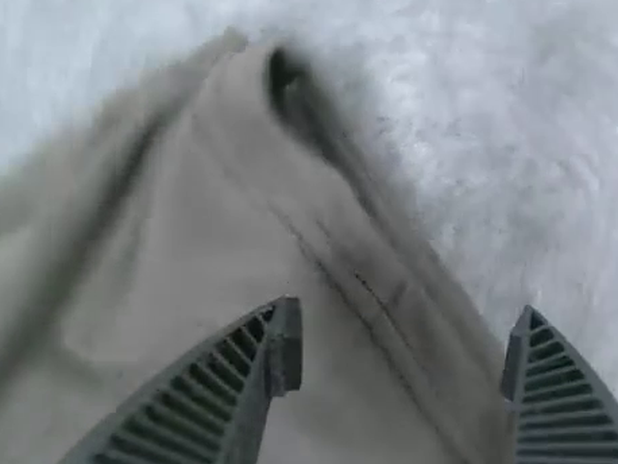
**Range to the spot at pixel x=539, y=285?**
19.1 cm.

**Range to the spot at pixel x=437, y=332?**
17.0 cm.

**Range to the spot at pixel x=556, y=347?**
11.1 cm.

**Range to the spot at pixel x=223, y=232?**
16.8 cm.

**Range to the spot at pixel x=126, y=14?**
17.6 cm.

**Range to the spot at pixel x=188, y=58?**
17.8 cm.

